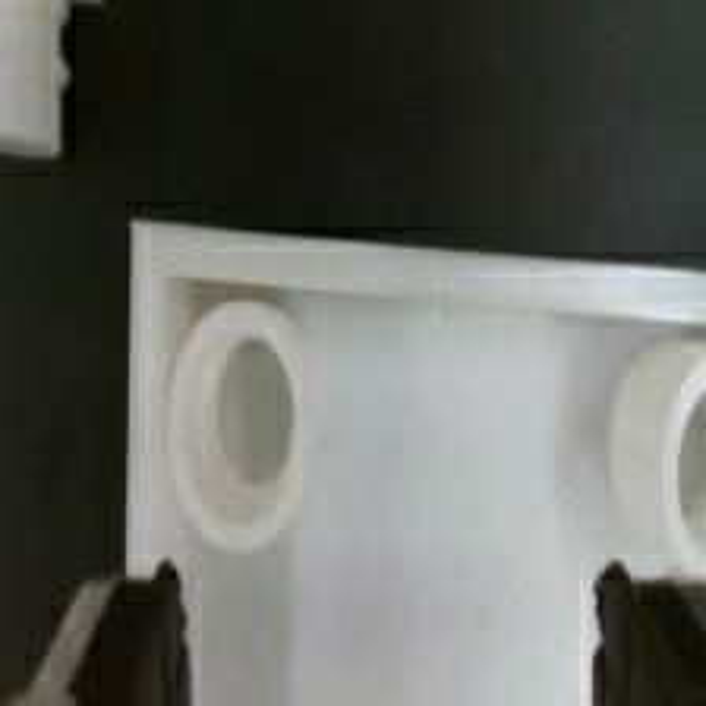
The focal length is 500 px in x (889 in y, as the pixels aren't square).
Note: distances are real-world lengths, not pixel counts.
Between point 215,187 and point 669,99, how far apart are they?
0.424ft

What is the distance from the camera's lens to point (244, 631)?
145 mm

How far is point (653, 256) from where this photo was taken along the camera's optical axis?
14.3 cm

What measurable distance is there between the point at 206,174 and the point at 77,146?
3.6 cm

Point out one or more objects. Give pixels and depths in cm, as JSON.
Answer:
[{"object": "panel", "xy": [442, 442], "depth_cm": 14.4}]

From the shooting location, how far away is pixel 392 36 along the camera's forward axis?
0.140 m

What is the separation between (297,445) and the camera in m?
0.124

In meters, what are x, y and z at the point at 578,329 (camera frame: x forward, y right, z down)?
(0.143, 0.063, -0.003)

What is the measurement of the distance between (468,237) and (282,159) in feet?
0.178

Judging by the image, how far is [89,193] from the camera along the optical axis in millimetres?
140

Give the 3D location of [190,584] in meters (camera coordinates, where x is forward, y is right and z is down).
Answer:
(0.144, -0.048, 0.039)

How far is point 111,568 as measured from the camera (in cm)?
14.4

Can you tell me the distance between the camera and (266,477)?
0.143 metres

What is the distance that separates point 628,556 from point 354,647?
8.1 cm

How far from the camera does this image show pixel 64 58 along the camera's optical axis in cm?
13.5
